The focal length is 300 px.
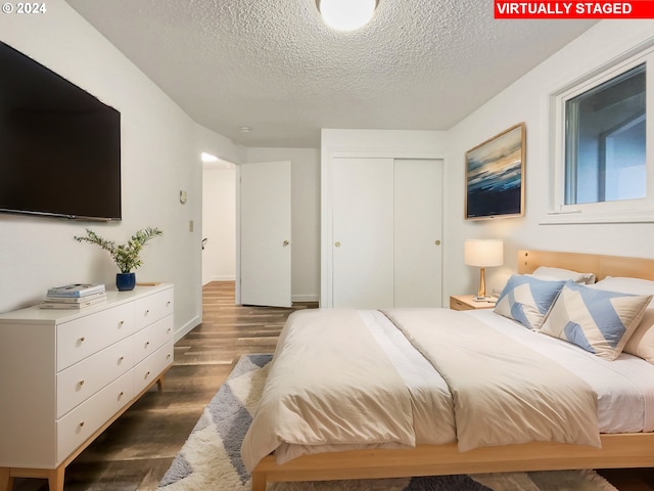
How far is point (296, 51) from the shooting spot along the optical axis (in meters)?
2.19

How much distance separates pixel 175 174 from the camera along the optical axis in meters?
3.10

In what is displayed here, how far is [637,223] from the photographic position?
66.7 inches

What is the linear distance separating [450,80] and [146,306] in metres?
2.91

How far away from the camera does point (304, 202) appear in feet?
16.3

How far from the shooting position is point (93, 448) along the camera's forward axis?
1598 millimetres

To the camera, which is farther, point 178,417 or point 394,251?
point 394,251

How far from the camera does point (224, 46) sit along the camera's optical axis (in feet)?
7.00

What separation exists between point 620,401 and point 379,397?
96cm

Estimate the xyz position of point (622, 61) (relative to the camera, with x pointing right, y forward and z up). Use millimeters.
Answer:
(1759, 1812, 1090)

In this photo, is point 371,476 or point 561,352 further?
point 561,352

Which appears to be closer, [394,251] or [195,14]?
[195,14]

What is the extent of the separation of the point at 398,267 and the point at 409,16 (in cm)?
279

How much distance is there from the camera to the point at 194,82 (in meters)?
2.64

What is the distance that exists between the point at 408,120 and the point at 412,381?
314 centimetres

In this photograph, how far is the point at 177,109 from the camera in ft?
10.2

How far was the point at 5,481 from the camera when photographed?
49.3 inches

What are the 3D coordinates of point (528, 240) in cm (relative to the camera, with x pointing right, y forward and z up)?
(170, 256, 4)

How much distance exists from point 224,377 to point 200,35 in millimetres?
2436

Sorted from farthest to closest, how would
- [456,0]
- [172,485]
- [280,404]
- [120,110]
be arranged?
[120,110] > [456,0] > [172,485] > [280,404]

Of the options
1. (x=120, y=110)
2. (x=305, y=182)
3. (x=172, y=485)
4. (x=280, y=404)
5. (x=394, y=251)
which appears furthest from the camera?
(x=305, y=182)

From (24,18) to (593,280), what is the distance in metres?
3.40

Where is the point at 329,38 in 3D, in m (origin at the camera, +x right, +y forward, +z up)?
(0.02, 2.04, 1.39)
